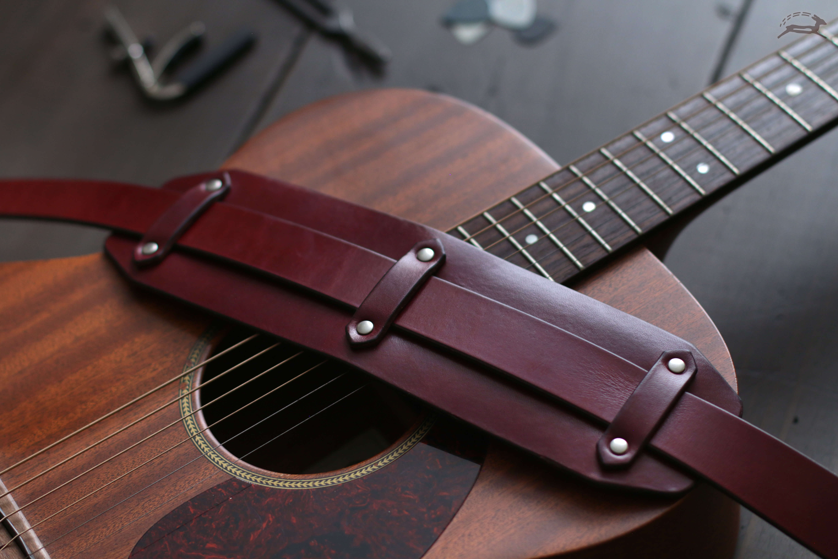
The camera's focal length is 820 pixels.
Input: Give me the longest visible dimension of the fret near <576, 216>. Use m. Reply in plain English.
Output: Estimated 0.048 m.
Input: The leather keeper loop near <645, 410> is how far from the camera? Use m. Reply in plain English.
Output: Approximately 0.323 m.
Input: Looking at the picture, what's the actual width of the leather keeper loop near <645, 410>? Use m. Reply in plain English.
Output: Roughly 0.017 m.
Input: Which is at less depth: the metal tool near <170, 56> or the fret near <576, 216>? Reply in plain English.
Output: The fret is closer.
